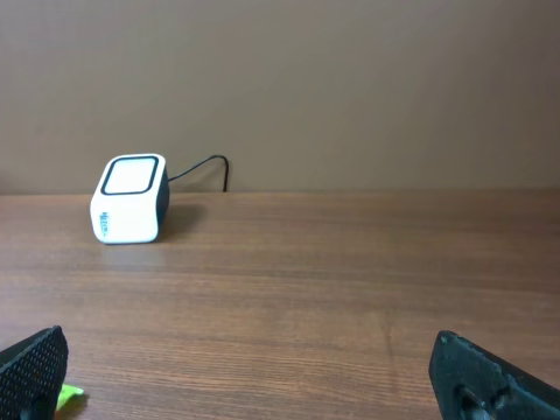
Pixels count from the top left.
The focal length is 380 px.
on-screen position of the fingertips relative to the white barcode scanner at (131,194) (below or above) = below
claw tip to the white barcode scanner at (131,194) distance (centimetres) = 43.2
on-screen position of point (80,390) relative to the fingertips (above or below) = below
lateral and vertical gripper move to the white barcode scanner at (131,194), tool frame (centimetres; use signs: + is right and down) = (-15.6, 11.7)
